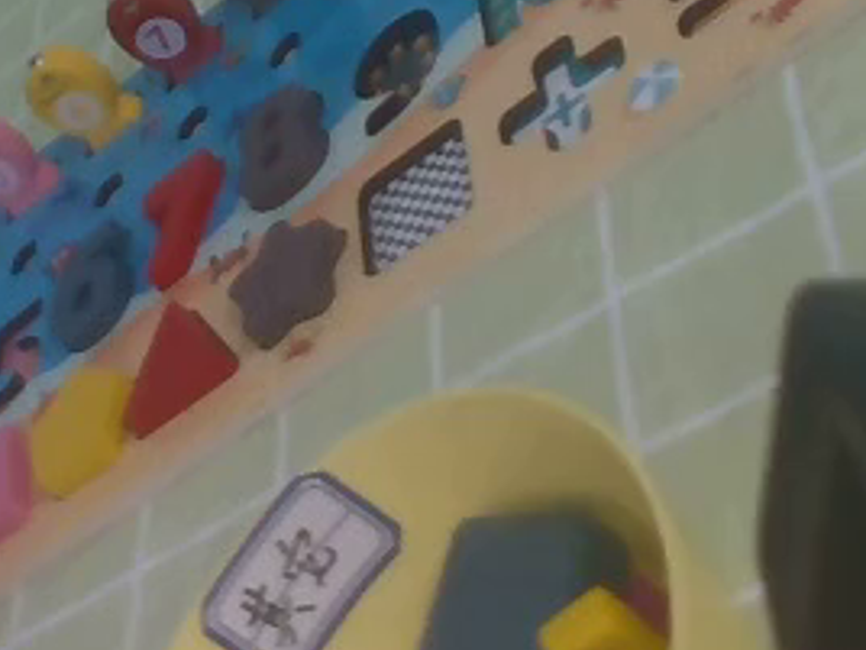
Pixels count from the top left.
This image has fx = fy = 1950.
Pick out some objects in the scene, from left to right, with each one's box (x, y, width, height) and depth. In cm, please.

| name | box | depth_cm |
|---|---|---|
| yellow duck toy | [26, 45, 116, 104] | 63.0 |
| yellow block | [29, 365, 103, 133] | 52.6 |
| red wooden triangle | [123, 301, 116, 136] | 51.1 |
| dark gray block | [229, 220, 117, 129] | 49.7 |

